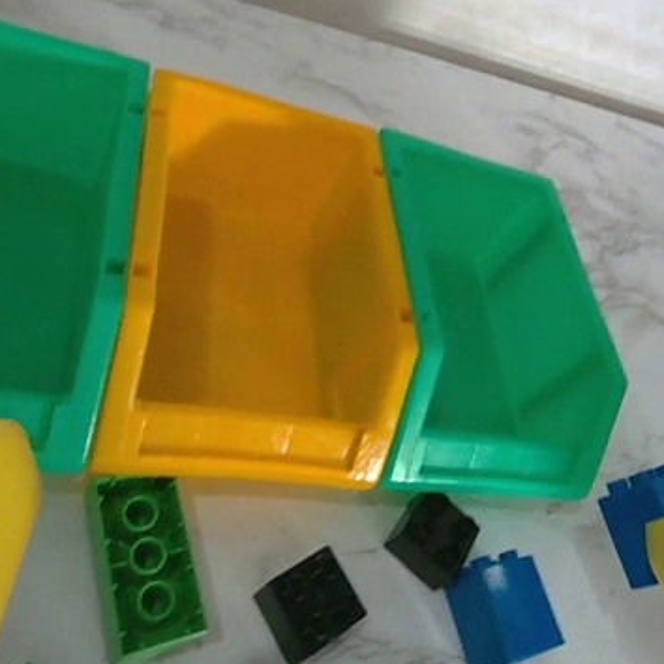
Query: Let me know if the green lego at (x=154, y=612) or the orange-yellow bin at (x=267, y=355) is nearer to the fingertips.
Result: the green lego
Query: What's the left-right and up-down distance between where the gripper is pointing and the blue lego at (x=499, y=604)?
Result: right 1.6 inches, down 8.6 inches
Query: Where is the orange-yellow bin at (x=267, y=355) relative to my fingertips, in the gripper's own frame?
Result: left 2.7 inches, down 6.4 inches, forward 8.7 inches
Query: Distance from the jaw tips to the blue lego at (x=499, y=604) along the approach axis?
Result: 4.9 inches
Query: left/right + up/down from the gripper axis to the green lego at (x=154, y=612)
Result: left 3.5 inches, down 6.9 inches
